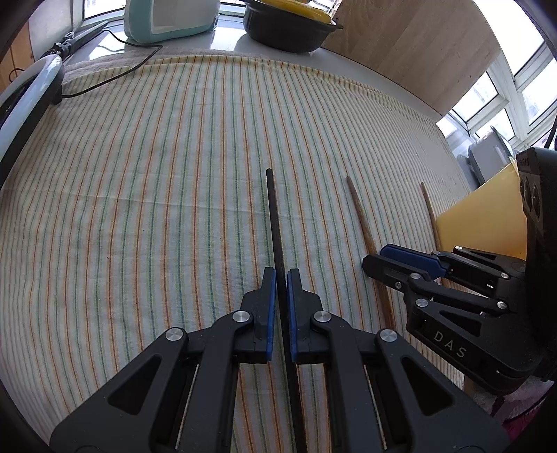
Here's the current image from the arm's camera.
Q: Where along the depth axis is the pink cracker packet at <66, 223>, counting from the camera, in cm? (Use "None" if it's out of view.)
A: None
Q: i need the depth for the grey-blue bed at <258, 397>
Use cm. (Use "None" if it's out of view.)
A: None
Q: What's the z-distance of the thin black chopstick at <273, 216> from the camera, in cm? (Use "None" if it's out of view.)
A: 14.7 cm.
